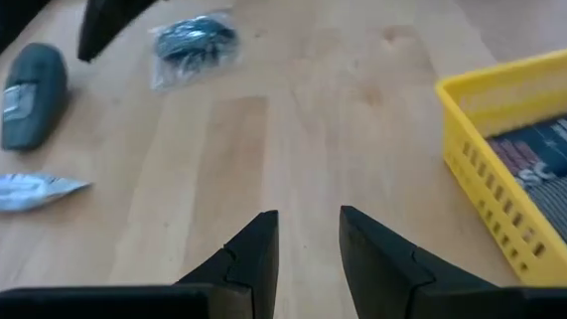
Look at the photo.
camera proximity the point at column 247, row 146 vs the point at column 192, row 232 = The point at column 192, row 232
line length the point at column 210, row 86 to the point at column 214, row 28 = 9 cm
the point at column 414, row 39 depth (from camera) = 29 cm
